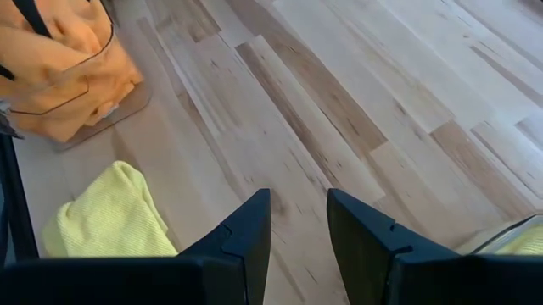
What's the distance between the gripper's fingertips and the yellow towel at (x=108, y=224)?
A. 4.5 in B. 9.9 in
B
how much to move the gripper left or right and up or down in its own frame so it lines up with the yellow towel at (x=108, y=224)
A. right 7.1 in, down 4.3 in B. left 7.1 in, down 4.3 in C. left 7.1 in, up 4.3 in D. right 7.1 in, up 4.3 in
B
